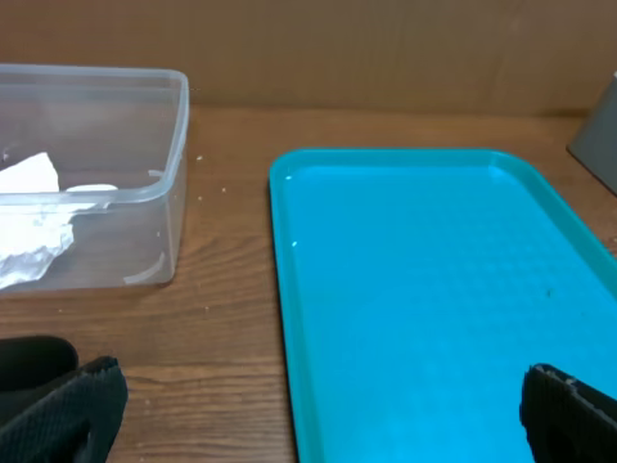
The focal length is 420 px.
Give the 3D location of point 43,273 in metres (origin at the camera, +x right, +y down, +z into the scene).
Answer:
(-0.187, 0.030, 0.300)

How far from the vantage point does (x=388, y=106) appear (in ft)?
1.909

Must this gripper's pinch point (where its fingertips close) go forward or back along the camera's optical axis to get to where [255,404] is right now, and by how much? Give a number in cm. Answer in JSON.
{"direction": "forward", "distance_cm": 16.7}

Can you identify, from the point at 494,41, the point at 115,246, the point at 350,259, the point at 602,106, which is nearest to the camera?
the point at 115,246

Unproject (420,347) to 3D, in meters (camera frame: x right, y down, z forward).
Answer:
(0.082, 0.085, 0.300)

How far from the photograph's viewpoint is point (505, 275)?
1.178 ft

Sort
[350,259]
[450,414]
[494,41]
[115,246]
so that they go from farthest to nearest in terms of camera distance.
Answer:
[494,41] → [350,259] → [115,246] → [450,414]

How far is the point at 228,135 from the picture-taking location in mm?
498

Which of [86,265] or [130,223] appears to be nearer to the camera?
[130,223]

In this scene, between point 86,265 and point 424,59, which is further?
point 424,59

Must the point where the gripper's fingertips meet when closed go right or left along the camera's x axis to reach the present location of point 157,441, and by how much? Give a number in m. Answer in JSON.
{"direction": "left", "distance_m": 0.090}

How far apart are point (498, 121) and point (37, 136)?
22.17 inches

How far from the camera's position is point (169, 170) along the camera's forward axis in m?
0.268

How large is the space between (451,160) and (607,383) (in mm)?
278

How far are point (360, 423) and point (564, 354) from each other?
17.0cm

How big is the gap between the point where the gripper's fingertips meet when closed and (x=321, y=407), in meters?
0.185

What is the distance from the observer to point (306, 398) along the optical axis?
26.6cm

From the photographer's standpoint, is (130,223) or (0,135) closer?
(130,223)

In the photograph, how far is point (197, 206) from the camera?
0.399 m

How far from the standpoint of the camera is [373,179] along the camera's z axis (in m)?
0.451

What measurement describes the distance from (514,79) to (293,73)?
1.011 ft

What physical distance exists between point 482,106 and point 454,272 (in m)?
0.344

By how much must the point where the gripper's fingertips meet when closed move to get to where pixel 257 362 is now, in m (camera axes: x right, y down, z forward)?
(-0.037, 0.054, 0.189)

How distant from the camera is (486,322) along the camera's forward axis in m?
0.321

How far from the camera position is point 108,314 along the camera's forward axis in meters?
0.304

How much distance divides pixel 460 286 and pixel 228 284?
0.631 feet

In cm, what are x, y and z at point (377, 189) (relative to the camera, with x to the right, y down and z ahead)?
(7.3, -4.4, 43.9)
